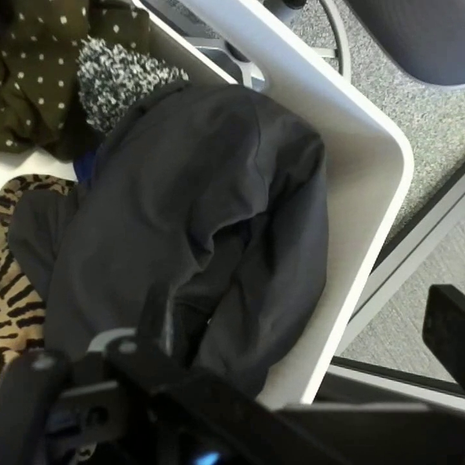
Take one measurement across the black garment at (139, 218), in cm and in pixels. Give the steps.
Real size ≈ 18.8 cm
Opposite edges: (24, 194), (326, 257)
Size in the image = sqrt((326 - 24)^2 + (257 - 194)^2) = 309 px
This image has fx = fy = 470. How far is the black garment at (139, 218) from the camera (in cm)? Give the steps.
Depth = focal length * real size / size in the image = 470 * 18.8 / 309 = 28.6 cm
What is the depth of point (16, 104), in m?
0.309
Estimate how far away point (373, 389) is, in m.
0.850
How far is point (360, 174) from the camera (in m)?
0.306
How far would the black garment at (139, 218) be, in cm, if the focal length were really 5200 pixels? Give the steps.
Depth = focal length * real size / size in the image = 5200 * 18.8 / 309 = 316.4 cm
